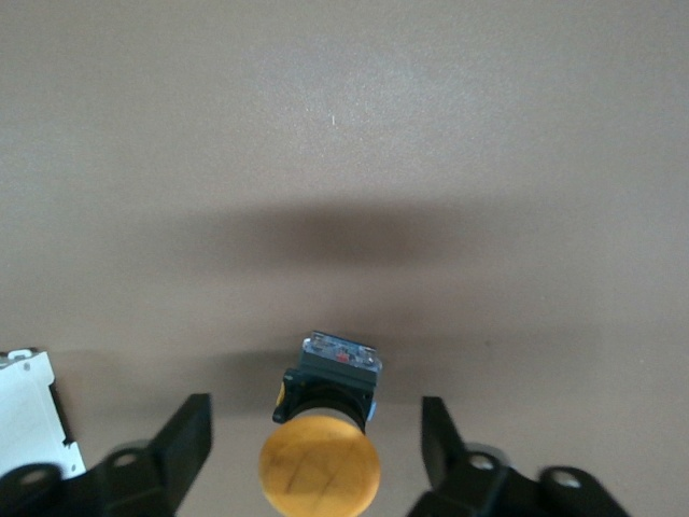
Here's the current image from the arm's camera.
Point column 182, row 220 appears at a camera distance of 193mm.
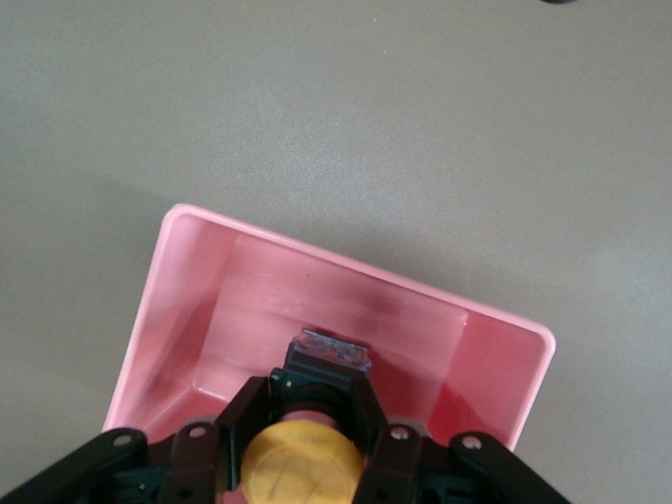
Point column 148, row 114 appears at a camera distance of 207mm.
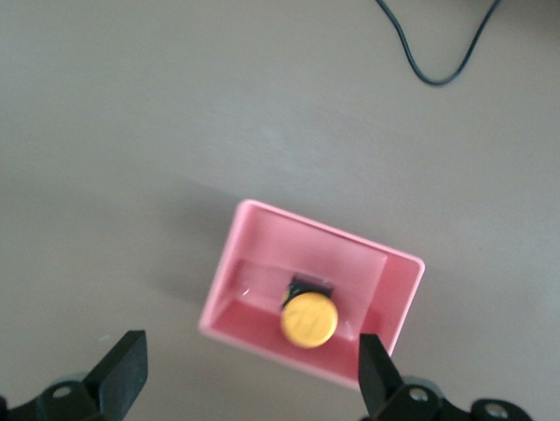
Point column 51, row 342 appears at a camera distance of 354mm.
